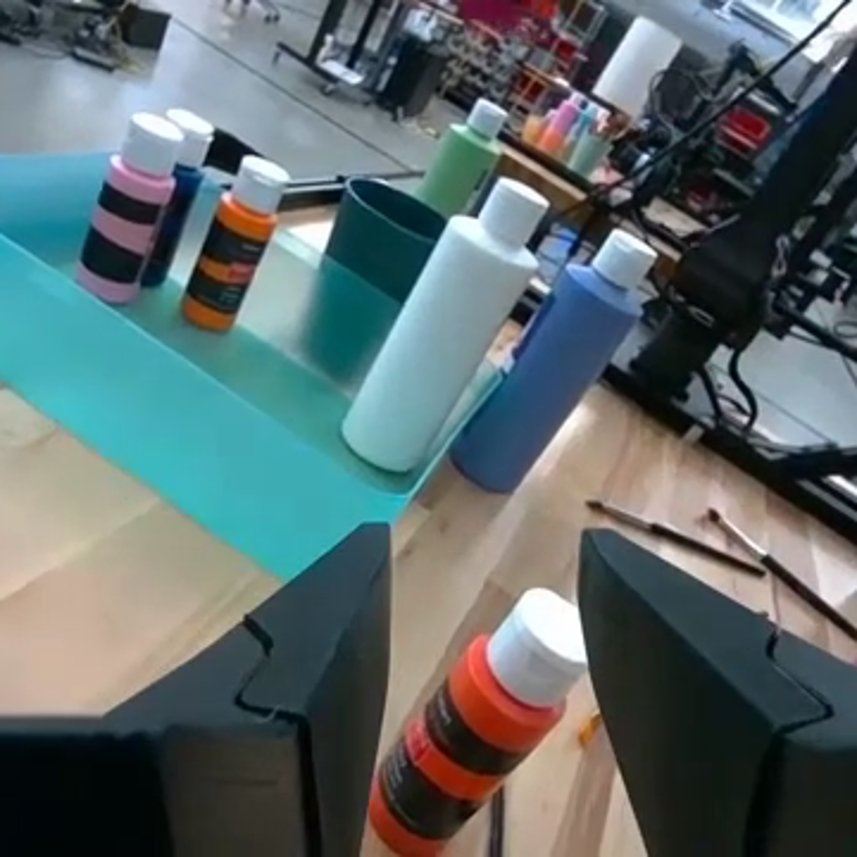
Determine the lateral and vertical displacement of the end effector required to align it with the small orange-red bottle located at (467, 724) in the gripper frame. Move 0.006 metres right and 0.106 metres down.
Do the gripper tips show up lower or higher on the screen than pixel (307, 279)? The gripper tips are lower in the image.
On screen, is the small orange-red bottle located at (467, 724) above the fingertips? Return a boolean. False.
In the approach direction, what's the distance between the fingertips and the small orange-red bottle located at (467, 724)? 0.092 metres along the approach axis.
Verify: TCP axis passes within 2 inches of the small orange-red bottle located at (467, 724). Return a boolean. false
